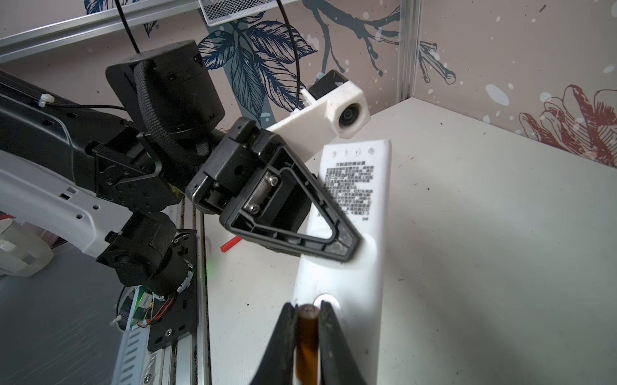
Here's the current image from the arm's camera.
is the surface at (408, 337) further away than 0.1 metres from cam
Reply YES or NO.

YES.

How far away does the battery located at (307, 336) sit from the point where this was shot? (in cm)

About 8.9 centimetres.

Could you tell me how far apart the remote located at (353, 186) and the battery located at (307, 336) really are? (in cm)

About 7.9 centimetres.

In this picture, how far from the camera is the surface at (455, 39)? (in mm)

About 557 millimetres.

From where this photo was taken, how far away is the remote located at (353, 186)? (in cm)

About 13.4 centimetres.

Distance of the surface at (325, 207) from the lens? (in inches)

About 5.2 inches.

